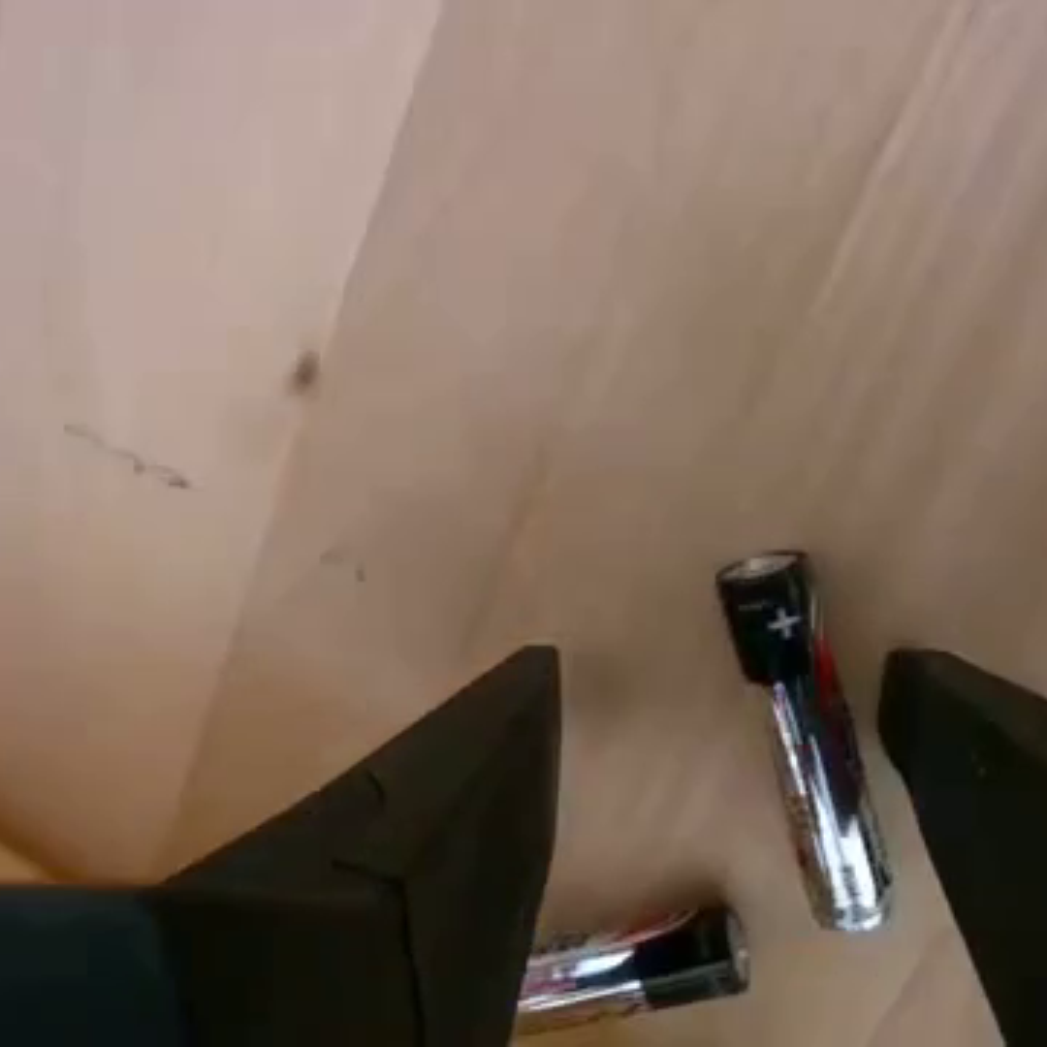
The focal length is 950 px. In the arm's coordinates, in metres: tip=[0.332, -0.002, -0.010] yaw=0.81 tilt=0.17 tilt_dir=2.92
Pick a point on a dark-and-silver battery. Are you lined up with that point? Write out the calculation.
Dark-and-silver battery: at (766, 583)
Spot straight below the gripper: (740, 697)
Offset right in the picture ≈ 0.003 m
Offset up in the picture ≈ 0.016 m
Picture right, in the arm's axes = (cos(yaw), sin(yaw)) = (cos(0.81), sin(0.81)) = (0.689, 0.724)
Picture up, in the arm's axes = (-sin(yaw), cos(yaw)) = (-0.724, 0.689)
Move = offset right × picture right + offset up × picture up = 0.003 × (0.689, 0.724) + 0.016 × (-0.724, 0.689) = (-0.010, 0.013) m
New position = tip + move = (0.332, -0.002) + (-0.010, 0.013) = (0.322, 0.011) m
Length of the move = √((-0.010)² + 0.013²) = 0.016 m
Lined up (within 0.02 m)? 0.016 < 0.02, so yes
